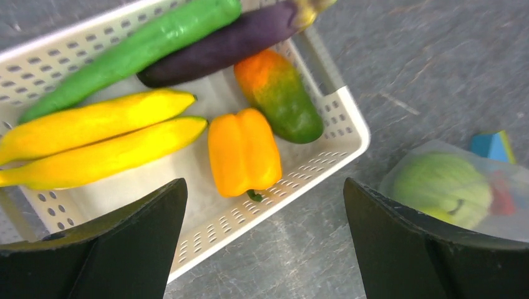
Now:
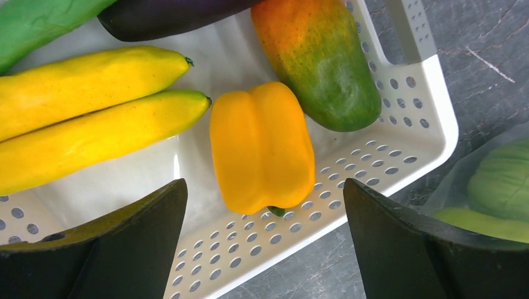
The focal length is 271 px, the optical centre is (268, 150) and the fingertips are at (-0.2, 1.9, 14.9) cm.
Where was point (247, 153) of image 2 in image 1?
[233, 152]
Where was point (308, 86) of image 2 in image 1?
[272, 110]
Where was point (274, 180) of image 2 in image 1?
[252, 169]
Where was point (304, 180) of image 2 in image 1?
[272, 168]
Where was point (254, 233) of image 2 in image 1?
[240, 214]
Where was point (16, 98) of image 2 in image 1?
[81, 121]
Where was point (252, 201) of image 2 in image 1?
[237, 185]
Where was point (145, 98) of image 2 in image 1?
[165, 121]
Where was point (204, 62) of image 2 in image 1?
[202, 102]
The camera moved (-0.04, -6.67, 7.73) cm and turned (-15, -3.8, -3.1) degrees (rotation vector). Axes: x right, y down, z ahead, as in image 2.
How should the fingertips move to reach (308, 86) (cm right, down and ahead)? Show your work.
In image 1: (272, 110)
Lens distortion: small
With the camera's turn undone = (272, 110) rotated by (15, 3.8, 3.1) degrees = (296, 33)
Disparity in y = 33 − 86 = -53 px
Pixels from centre = 33 − 150 = -117 px
Depth = (focal length × move down − pixels from centre × move ahead) ÷ disparity = (271 × (-6.67) − (-117) × 7.73) ÷ (-53) = (-1807.57 − (-904.41)) ÷ (-53) = -903.16 ÷ (-53) = 17.0 cm
Right of the camera = (x − centre x) × depth ÷ focal length = (308 − 268) × 17.0 ÷ 271 = 2.5 cm
Down from the camera = (y − centre y) × depth ÷ focal length = (86 − 150) × 17.0 ÷ 271 = -4.0 cm
From the fingertips = (right, down, depth) − fingertips = (2.5, -4.0, 17.0) − (-0.2, 1.9, 14.9) = (2.7, -5.9, 2.1) cm
Would the fingertips close on that exact spot? no
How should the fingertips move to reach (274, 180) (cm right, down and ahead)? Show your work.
In image 1: (252, 169)
Lens distortion: small
With the camera's turn undone = (252, 169) rotated by (15, 3.8, 3.1) degrees = (271, 97)
Disparity in y = 97 − 180 = -83 px
Pixels from centre = 97 − 150 = -53 px
Depth = (focal length × move down − pixels from centre × move ahead) ÷ disparity = (271 × (-6.67) − (-53) × 7.73) ÷ (-83) = (-1807.57 − (-409.69)) ÷ (-83) = -1397.88 ÷ (-83) = 16.8 cm
Right of the camera = (x − centre x) × depth ÷ focal length = (274 − 268) × 16.8 ÷ 271 = 0.4 cm
Down from the camera = (y − centre y) × depth ÷ focal length = (180 − 150) × 16.8 ÷ 271 = 1.9 cm
From the fingertips = (right, down, depth) − fingertips = (0.4, 1.9, 16.8) − (-0.2, 1.9, 14.9) = (0.6, 0.0, 1.9) cm
Would the fingertips close on that exact spot? maybe
